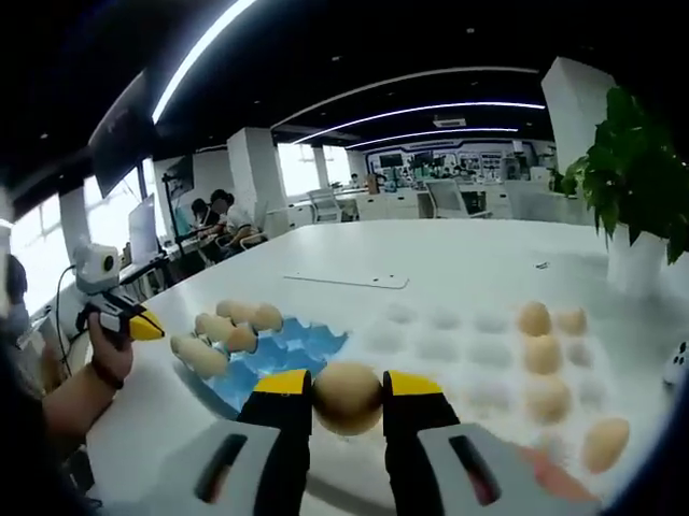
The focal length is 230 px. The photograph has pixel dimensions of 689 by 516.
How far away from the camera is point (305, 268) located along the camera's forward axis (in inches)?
22.14

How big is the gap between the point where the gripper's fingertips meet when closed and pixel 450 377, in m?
0.086

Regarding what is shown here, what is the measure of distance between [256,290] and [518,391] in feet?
1.620

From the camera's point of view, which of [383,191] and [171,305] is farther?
[383,191]

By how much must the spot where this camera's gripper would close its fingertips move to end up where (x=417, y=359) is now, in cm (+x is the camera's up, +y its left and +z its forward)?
(-2.8, -5.1, 5.8)

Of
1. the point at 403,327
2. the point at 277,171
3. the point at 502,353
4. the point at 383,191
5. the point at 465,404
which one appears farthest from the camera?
the point at 277,171

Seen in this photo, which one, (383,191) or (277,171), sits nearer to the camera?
(383,191)

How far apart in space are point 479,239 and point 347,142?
242.41 inches

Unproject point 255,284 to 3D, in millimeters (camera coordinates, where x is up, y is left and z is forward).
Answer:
(-42, 222, 516)

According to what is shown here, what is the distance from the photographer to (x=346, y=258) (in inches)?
22.73

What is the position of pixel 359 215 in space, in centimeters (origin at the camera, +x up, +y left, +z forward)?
(67.3, -14.6, 291.0)

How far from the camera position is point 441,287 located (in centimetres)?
35.8

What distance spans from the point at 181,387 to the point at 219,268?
1.982ft

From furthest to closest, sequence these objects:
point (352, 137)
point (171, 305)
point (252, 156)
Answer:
point (352, 137), point (252, 156), point (171, 305)

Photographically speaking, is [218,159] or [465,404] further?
[218,159]

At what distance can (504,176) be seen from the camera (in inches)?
92.67

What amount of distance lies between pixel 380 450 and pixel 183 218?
2.168m

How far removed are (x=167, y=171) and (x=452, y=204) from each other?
266.8 centimetres

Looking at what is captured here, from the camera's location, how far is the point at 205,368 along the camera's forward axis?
0.186 metres

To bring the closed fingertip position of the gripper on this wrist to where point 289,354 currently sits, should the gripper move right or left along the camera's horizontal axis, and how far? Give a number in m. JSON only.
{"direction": "left", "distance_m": 0.072}

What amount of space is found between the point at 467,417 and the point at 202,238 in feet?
8.131

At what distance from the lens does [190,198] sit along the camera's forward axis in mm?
3571

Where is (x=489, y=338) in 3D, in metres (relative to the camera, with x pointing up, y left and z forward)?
(-0.070, -0.139, 0.184)

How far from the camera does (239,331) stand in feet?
0.770

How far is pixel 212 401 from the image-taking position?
0.191 metres

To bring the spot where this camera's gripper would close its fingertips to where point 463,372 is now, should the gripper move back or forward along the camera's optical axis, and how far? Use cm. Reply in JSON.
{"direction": "forward", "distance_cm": 3.0}

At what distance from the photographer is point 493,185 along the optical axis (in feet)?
6.049
